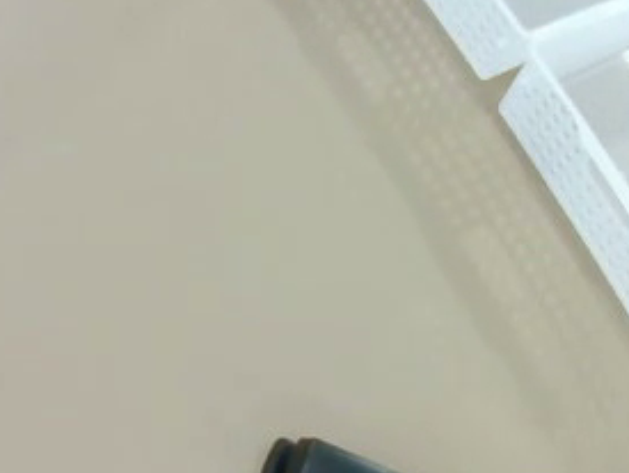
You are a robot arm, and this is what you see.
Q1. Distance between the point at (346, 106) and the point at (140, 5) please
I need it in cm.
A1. 15.2 centimetres.

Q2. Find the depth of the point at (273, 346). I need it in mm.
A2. 469 millimetres.

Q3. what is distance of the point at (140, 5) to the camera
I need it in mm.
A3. 529 millimetres.

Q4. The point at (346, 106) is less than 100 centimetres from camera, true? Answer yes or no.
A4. Yes.

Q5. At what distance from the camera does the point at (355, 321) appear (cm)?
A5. 48.8 centimetres.

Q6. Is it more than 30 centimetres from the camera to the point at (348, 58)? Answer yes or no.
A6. Yes.

